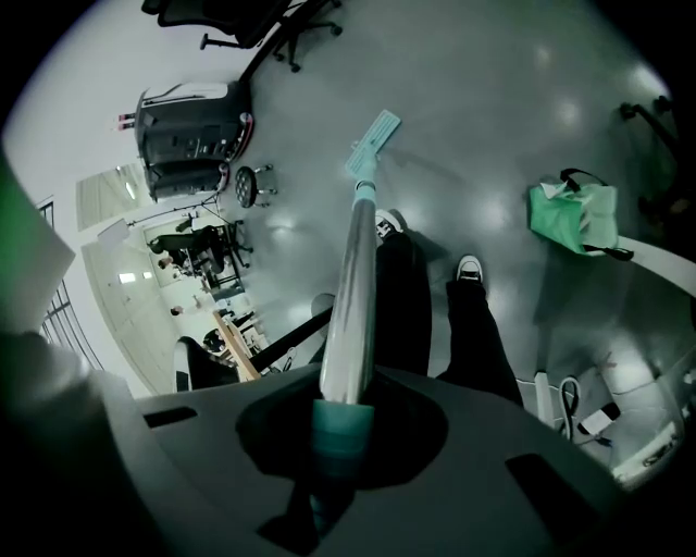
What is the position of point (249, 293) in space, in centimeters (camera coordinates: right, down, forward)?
(-169.1, 24.4, 256.2)

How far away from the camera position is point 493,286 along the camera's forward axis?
0.58 meters

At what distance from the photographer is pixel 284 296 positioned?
175.1 cm

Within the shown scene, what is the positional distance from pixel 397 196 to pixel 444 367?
1013 mm

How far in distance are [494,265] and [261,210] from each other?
1.81m

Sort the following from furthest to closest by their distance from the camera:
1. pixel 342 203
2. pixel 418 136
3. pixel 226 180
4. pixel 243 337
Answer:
pixel 243 337
pixel 226 180
pixel 342 203
pixel 418 136

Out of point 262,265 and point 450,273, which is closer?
point 450,273

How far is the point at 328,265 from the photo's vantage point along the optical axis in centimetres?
114.2

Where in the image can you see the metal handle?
(355, 283)

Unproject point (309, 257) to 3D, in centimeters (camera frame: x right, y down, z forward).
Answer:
(-30.0, -16.7, 123.7)

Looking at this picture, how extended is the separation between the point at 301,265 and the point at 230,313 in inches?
137.42

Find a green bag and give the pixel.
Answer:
(573, 218)

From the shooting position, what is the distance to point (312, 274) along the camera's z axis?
50.76 inches

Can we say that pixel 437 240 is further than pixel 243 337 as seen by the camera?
No

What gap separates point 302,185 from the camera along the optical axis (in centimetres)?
101.4

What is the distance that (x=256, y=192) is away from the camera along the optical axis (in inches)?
42.74

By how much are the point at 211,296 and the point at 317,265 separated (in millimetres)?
3389

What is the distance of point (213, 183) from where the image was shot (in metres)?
1.64

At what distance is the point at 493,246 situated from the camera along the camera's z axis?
20.93 inches
